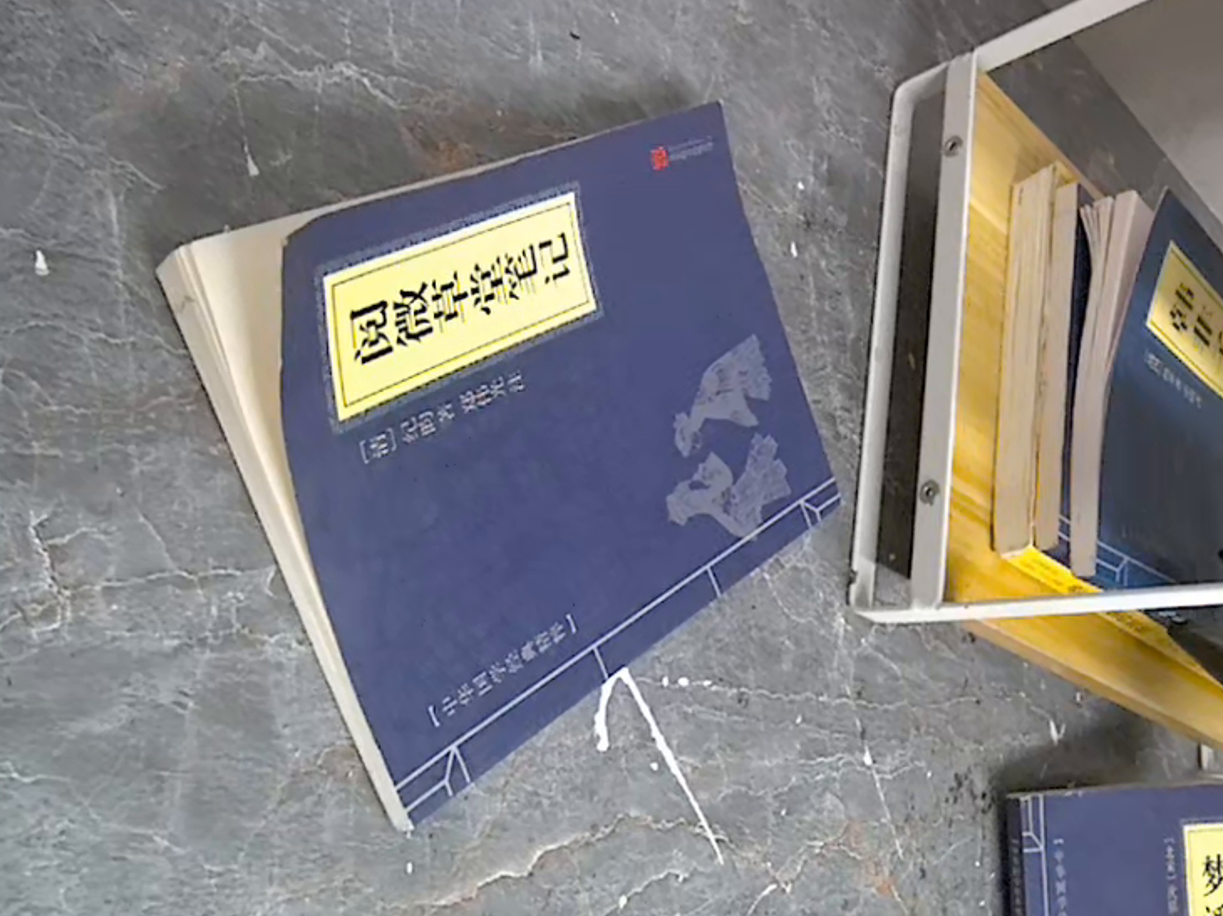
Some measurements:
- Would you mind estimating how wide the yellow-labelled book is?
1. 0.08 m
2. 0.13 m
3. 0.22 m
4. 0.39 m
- 2
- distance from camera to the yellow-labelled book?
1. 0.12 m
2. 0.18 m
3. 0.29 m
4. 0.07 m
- 3
